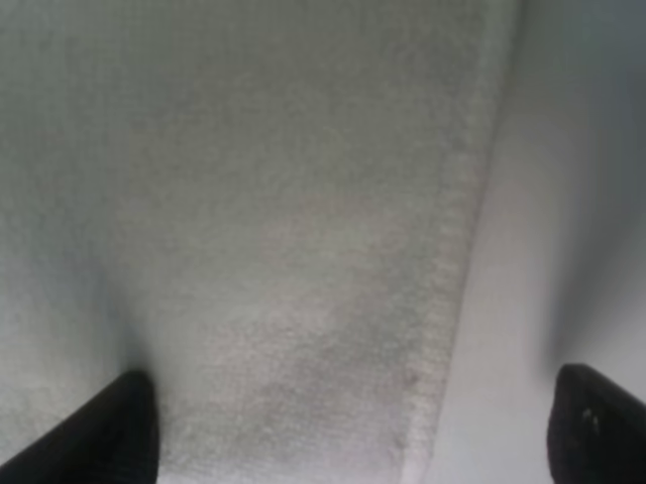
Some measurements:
### Kindly provide the distance between the towel near <252, 203> and the surface at <250, 300>. Measure in centimeters. No need to be exact.
2 centimeters

### Kindly provide the distance between the surface at <372, 155> and the surface at <190, 164>. Measure in centimeters. No need to be exact.
3 centimeters

### Kindly provide the distance between the surface at <175, 206> and the surface at <574, 256>. Measure in centimeters. No need to be exact.
7 centimeters

### distance camera the towel near <252, 203>
Measure in centimeters. No need to be exact.
11 centimeters

### How far does the camera sit from the surface at <287, 135>, in centimeters? No need to be exact.
11 centimeters

### How far back from the lens is the surface at <372, 155>, in centimeters? No need to be exact.
11 centimeters

### distance from camera to the surface at <363, 133>, in centimeters? No need to be exact.
11 centimeters

### Estimate the distance from the camera to the surface at <574, 256>. Measure in centimeters. No need to be exact.
11 centimeters

